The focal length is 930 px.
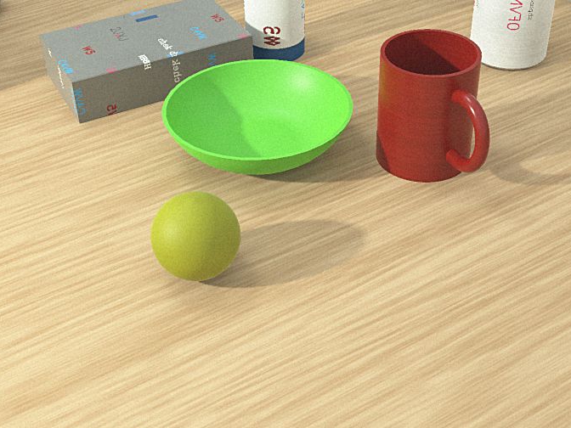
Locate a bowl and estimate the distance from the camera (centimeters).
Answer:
[257, 115], 74.0 centimeters

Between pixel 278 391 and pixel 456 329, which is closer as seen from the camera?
pixel 278 391

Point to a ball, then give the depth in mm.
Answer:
(195, 235), 555 mm

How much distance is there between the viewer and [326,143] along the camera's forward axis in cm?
65.1

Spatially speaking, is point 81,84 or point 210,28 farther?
point 210,28

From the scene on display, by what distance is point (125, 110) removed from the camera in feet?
2.48

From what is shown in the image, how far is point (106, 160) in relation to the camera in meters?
0.70

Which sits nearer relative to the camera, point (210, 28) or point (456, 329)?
point (456, 329)

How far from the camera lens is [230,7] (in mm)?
905

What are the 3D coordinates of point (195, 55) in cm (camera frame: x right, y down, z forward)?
(-7.4, -13.0, 75.9)

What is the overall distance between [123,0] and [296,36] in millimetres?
215

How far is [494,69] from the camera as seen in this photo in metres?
0.80

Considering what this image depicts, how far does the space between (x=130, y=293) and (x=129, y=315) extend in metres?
0.02

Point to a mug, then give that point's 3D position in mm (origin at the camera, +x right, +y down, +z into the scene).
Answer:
(430, 106), at (99, -73, 631)

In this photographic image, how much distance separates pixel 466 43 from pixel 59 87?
0.34 metres

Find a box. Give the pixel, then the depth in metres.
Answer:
(140, 55), 0.750 metres

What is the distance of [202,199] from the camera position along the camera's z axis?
1.861 feet

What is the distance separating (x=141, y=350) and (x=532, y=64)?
1.430 feet

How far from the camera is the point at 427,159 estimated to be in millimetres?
658

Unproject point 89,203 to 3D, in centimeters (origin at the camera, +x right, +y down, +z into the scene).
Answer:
(-14.0, -0.8, 66.0)

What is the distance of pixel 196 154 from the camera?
651 millimetres
